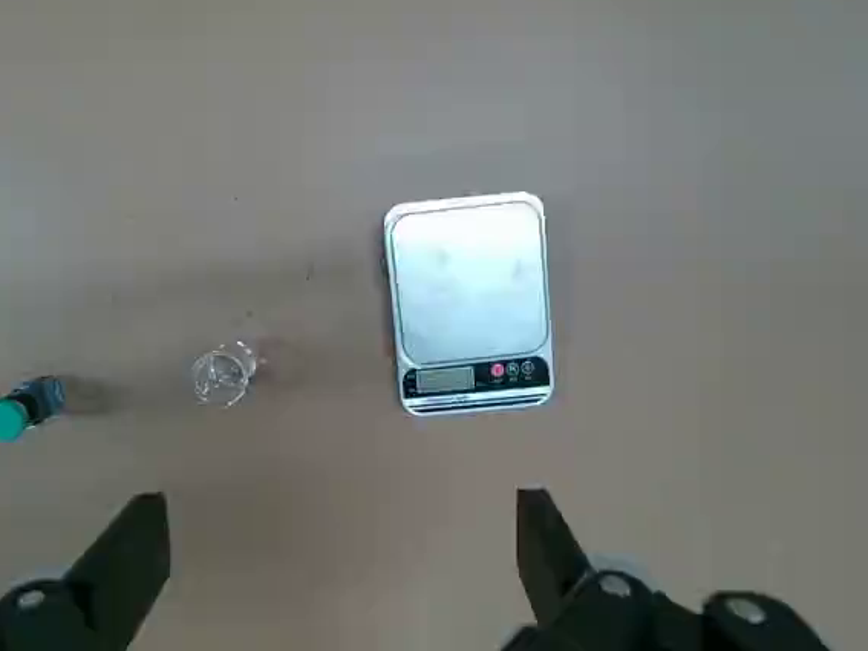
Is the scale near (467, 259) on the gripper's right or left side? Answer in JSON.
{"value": "right"}
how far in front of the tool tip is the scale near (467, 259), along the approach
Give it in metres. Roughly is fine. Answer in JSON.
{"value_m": 0.38}
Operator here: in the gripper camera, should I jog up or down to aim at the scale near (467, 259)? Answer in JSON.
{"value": "up"}
